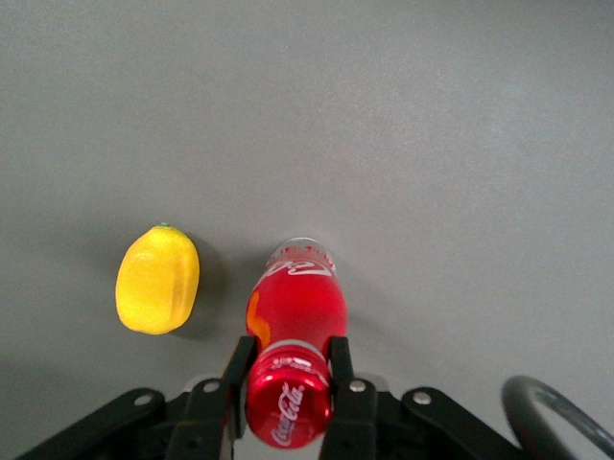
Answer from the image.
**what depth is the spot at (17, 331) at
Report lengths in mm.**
The camera is 284 millimeters from the spot at (17, 331).

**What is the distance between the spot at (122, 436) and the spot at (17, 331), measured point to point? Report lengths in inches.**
I'd say 10.4 inches.

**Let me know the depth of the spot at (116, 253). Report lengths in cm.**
Somewhere near 27.9 centimeters.

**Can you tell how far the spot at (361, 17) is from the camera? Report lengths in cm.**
Maybe 26.5 centimeters.

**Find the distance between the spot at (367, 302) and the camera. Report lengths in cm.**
I'd estimate 29.3 centimeters.

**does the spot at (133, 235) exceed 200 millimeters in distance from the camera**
Yep.

